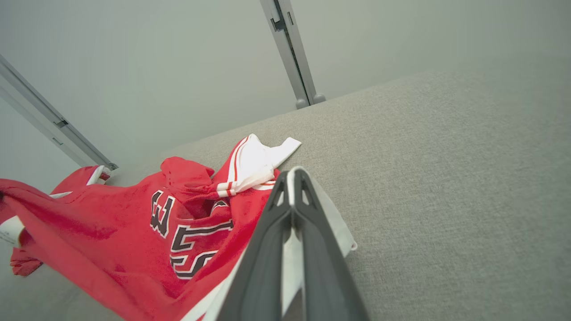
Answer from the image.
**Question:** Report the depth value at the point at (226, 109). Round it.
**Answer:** around 83 centimetres

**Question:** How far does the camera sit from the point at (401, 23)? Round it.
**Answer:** around 61 centimetres

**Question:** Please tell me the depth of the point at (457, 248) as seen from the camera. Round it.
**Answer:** around 17 centimetres

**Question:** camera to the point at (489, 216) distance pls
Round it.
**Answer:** around 17 centimetres

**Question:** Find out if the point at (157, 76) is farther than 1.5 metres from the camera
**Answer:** no

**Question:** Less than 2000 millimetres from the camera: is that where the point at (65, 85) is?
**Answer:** yes

